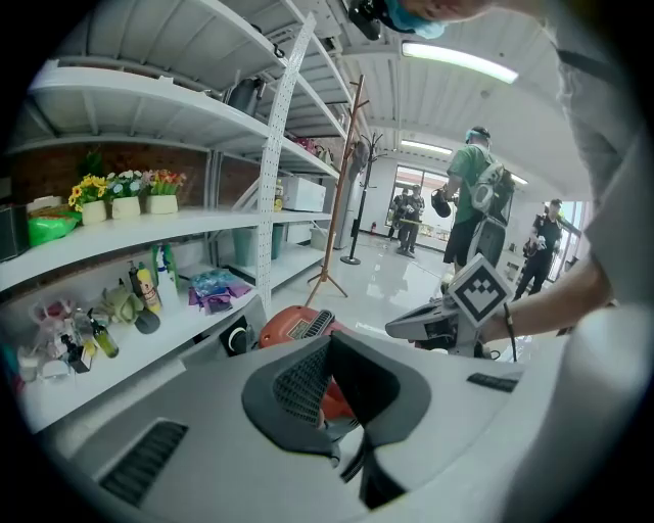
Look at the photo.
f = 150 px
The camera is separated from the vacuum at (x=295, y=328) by 12.9 inches.
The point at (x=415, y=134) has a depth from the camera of 108.2 inches.
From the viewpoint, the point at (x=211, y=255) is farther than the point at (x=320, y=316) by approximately 27.1 inches.
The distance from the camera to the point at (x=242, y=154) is 37.0 inches.
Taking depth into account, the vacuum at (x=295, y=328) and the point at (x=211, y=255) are 43.6 inches apart.
